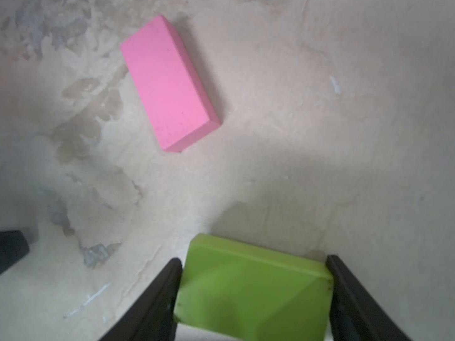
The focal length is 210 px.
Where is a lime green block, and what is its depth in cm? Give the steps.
Position in the image: (255, 293)
Endpoints: (182, 277), (328, 312)
Apparent size = sqrt((328 - 182)^2 + (312 - 277)^2) = 150 px
Real size: about 5.9 cm
Distance from the camera = focal length * real size / apparent size = 210 * 5.9 / 150 = 8.3 cm
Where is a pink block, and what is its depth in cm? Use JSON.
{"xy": [175, 100], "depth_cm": 10.4}
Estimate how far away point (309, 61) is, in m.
0.107
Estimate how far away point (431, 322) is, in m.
0.090
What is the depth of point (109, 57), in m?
0.133
